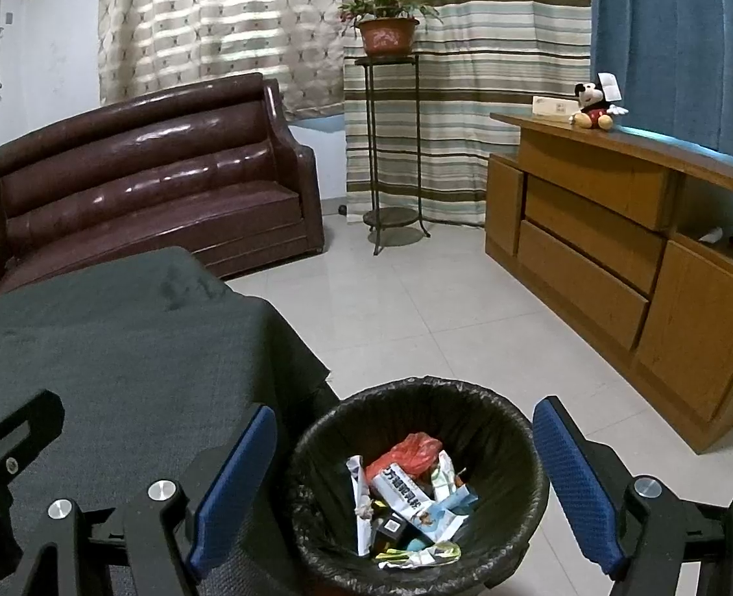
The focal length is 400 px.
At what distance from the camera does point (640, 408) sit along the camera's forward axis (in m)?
0.88

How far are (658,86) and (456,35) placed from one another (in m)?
1.04

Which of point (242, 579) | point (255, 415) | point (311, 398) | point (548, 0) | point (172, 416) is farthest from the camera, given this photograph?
point (548, 0)

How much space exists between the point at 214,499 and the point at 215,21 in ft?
8.16

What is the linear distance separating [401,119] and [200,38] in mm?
1284

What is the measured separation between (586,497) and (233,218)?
5.873 feet

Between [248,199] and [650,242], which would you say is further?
[248,199]

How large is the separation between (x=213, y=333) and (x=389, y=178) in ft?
6.22

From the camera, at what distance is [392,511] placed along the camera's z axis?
355 mm

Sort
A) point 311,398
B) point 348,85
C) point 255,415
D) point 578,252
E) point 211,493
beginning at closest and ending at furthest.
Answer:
point 211,493
point 255,415
point 311,398
point 578,252
point 348,85

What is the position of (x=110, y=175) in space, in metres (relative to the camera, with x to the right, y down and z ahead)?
(-1.418, -0.666, 1.785)

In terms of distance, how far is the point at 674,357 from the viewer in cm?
76.7

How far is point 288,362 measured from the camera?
0.41 meters

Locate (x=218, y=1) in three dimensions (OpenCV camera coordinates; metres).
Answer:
(-0.897, -1.688, 1.702)

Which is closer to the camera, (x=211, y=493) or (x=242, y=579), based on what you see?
(x=211, y=493)

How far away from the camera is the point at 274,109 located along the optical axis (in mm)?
2009

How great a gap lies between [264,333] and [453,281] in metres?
1.34

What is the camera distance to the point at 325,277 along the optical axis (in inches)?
68.71

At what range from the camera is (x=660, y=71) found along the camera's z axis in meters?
1.00

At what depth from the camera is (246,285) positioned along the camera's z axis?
1.74 m

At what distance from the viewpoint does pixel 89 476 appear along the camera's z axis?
0.21 meters

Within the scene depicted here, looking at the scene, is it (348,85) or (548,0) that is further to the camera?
(348,85)

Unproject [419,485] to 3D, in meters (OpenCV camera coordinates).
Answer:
(0.053, 0.200, 0.390)
